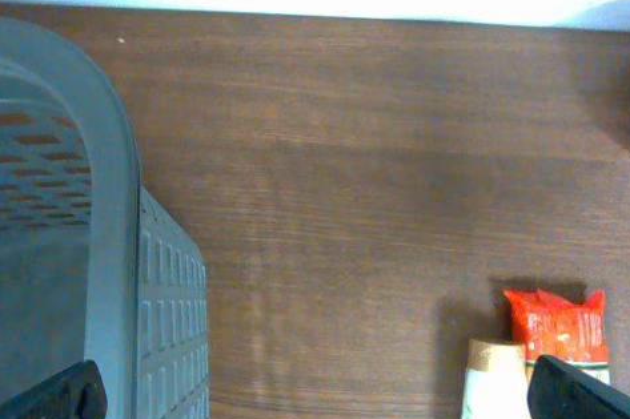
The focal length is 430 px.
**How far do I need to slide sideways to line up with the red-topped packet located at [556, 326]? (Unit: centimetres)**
right by 21.0 cm

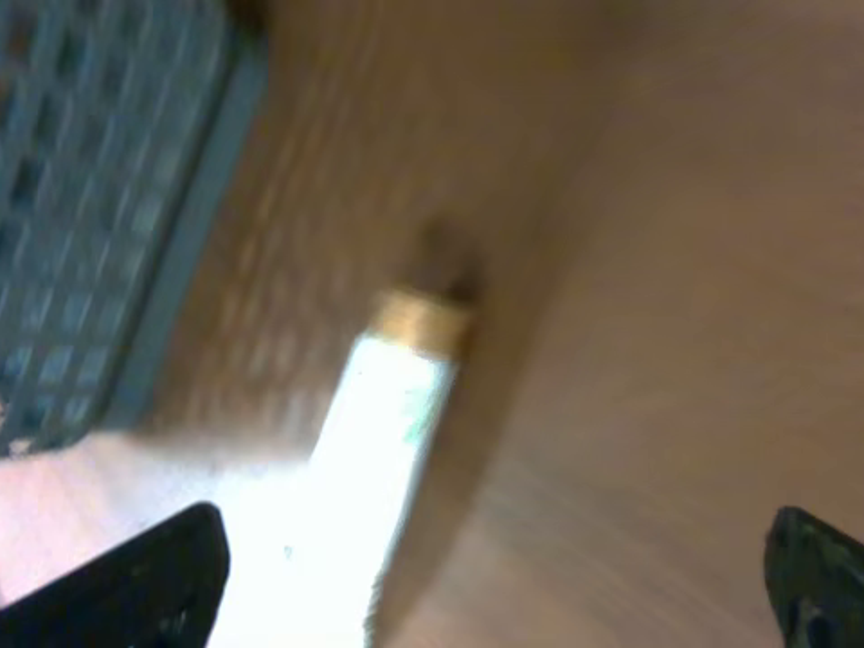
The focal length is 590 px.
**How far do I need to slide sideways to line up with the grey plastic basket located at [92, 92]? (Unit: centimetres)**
left by 25.2 cm

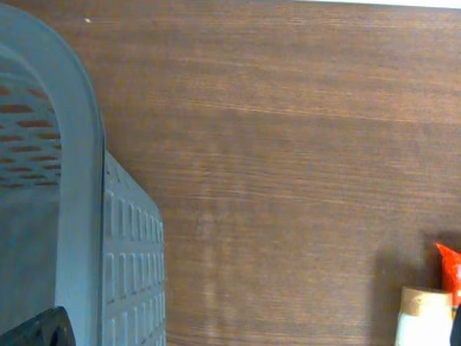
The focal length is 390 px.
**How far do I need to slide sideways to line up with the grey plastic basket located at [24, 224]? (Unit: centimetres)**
left by 27.2 cm

